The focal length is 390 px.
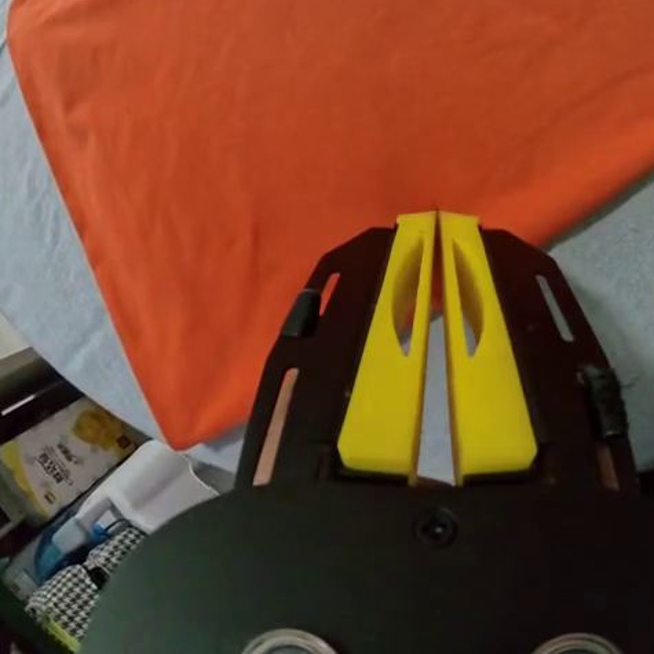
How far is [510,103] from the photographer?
0.171m

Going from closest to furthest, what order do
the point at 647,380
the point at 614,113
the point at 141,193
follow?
the point at 614,113 → the point at 647,380 → the point at 141,193

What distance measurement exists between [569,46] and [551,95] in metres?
0.034

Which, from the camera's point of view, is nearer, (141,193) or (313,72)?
(313,72)

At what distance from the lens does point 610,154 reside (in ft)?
0.527

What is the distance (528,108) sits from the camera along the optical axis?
0.554ft

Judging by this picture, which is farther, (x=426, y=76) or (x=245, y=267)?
(x=245, y=267)

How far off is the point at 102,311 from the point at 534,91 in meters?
0.362

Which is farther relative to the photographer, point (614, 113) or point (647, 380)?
point (647, 380)

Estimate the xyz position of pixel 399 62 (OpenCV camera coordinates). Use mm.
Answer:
(35, -147, 181)

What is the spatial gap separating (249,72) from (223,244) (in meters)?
0.109

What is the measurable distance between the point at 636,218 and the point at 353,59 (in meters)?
0.198

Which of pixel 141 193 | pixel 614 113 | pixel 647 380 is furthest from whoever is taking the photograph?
pixel 141 193

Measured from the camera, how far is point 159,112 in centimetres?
23.4

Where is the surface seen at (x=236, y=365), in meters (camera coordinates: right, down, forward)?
(-0.062, 0.027, 0.270)

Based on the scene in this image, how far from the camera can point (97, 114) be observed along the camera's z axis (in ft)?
0.816

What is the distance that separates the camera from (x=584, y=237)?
7.38 inches

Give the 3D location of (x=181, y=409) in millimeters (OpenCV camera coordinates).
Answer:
(-111, 64, 293)

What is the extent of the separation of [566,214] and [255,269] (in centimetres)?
18.9

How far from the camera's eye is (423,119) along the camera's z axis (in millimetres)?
188

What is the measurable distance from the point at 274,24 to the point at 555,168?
195mm

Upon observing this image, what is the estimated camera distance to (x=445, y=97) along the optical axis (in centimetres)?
18.1

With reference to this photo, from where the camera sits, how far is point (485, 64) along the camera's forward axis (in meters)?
0.167
